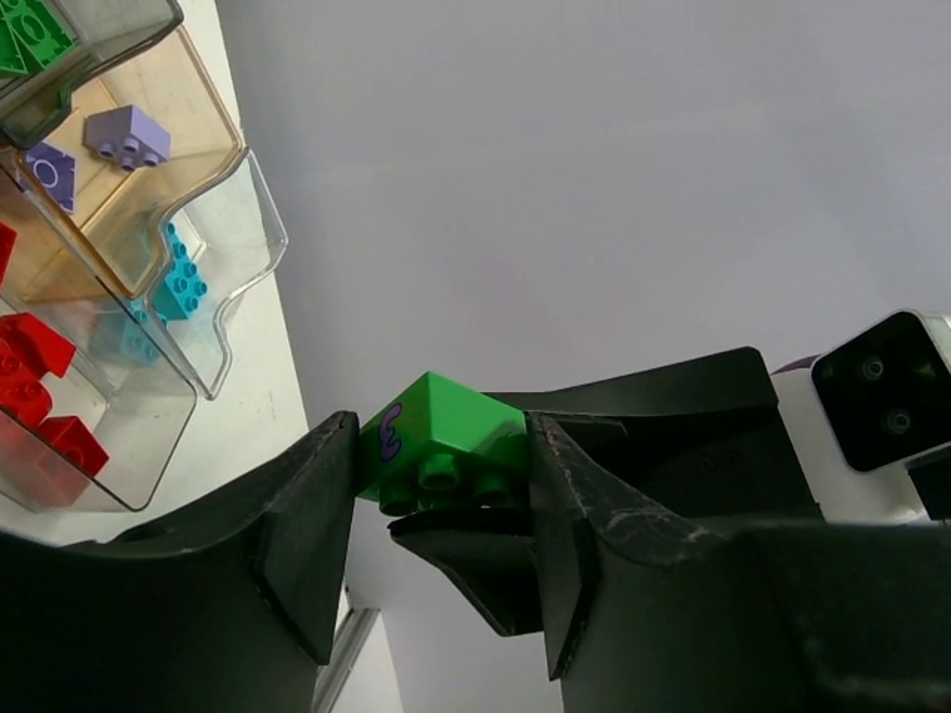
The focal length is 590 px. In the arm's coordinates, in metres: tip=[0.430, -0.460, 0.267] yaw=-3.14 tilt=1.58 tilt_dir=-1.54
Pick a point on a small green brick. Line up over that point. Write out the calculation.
Small green brick: pixel (448, 446)
Where the gripper would land: (443, 427)
Error right in the image ≈ -0.015 m
Error up in the image ≈ -0.016 m
Image right, in the arm's axes = (cos(yaw), sin(yaw)) = (cos(-3.14), sin(-3.14)) = (-1.000, -0.002)
Image up, in the arm's axes = (-sin(yaw), cos(yaw)) = (0.002, -1.000)
Move = error right × image right + error up × image up = -0.015 × (-1.000, -0.002) + (-0.016) × (0.002, -1.000) = (0.015, 0.016) m
Goal = tip + move = (0.430, -0.460) + (0.015, 0.016) = (0.445, -0.444) m
Length of the move = √(0.015² + 0.016²) = 0.022 m
Lined up already (within 0.02 m)? 0.022 ≥ 0.02, so no
